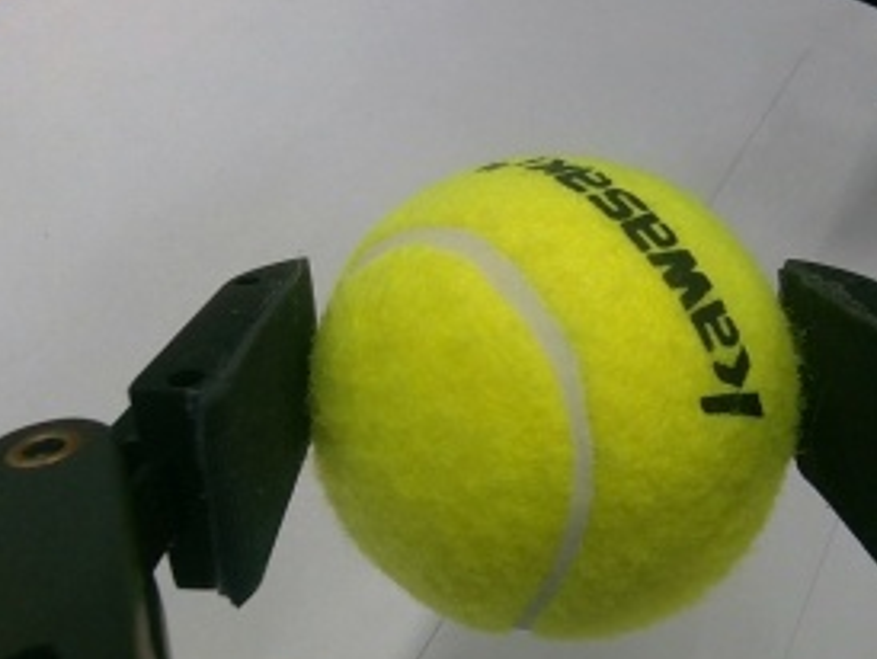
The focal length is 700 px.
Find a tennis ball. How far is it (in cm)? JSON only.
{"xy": [552, 359], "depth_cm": 6.3}
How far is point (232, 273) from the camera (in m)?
0.243
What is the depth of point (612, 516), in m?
0.066
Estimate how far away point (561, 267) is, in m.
0.065
